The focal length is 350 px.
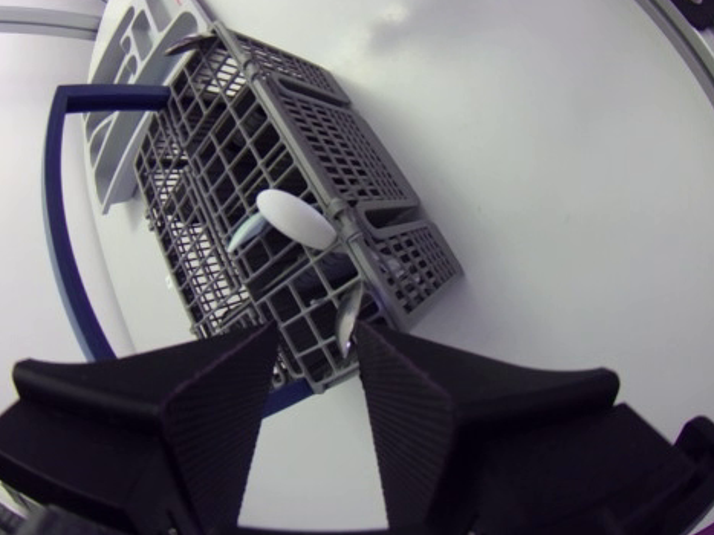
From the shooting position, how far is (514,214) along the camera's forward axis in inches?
8.50

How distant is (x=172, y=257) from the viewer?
8.80 inches

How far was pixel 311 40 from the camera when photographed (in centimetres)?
26.5

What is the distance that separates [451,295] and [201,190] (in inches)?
7.35

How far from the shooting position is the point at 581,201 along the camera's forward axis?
19.0 cm

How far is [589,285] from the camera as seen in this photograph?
19.7 centimetres

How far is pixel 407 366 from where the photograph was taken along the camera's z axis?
65 mm

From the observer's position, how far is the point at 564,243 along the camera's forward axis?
0.661ft

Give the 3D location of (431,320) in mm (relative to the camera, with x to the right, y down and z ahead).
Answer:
(58, 41, 262)

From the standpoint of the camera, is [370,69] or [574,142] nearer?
[574,142]

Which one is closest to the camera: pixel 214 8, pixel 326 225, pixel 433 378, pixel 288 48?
pixel 433 378

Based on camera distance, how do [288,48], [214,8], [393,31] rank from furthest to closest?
[214,8] > [288,48] > [393,31]

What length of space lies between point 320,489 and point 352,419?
0.144m

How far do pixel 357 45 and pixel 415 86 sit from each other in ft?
0.220

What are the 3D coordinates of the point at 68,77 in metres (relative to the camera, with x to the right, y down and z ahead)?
(-0.897, -0.585, 0.677)

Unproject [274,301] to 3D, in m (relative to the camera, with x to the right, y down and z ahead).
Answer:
(-0.041, 0.018, 0.171)

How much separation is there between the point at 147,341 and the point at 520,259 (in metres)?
0.610

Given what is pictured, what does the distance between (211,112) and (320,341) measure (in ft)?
0.476

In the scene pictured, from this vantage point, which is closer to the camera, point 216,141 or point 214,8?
point 216,141

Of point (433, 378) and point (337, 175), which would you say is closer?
point (433, 378)

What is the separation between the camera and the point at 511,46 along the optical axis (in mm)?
188

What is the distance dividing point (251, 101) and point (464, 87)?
0.147 m

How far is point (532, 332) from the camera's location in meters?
0.223
